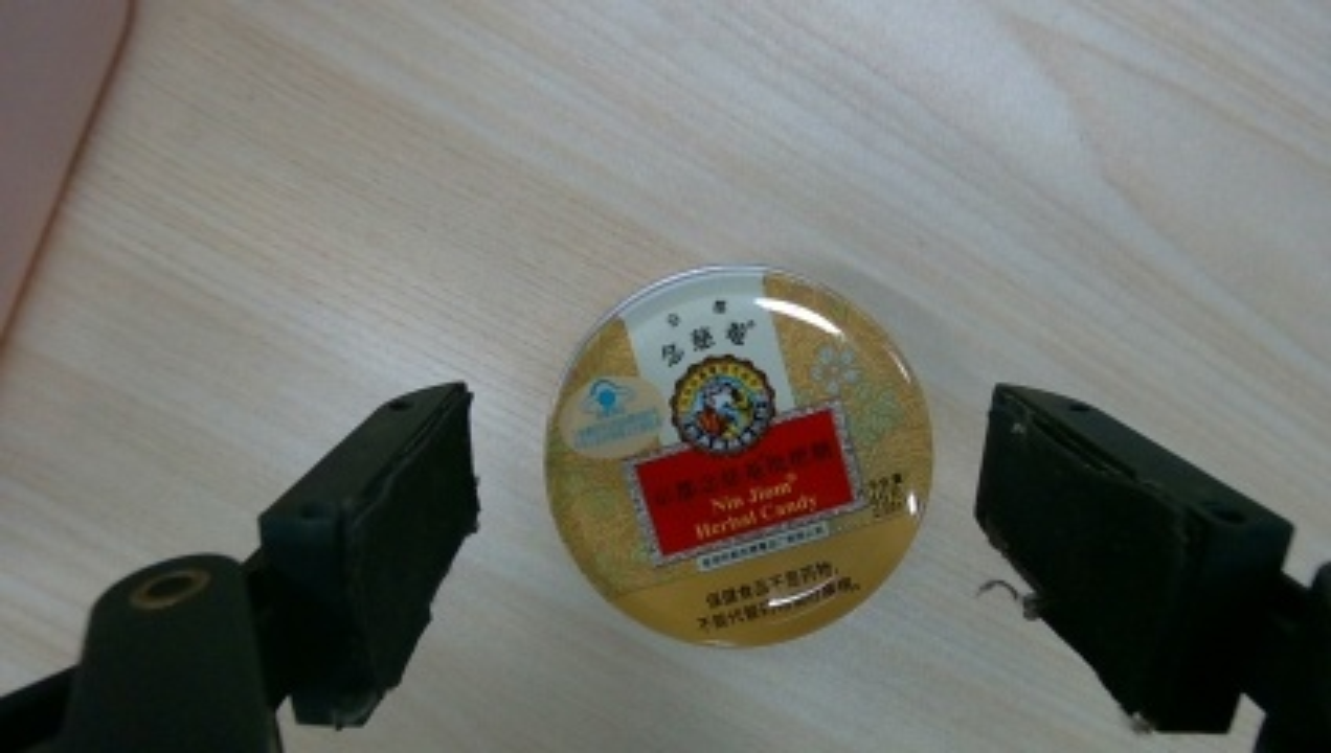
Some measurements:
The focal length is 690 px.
Is the round gold candy tin at pixel [742, 447] more than 120 millimetres in width?
Answer: no
Depth to the round gold candy tin at pixel [742, 447], please. Measure in millimeters. A rough figure will do. Don't use digits.
Answer: one hundred twenty millimetres
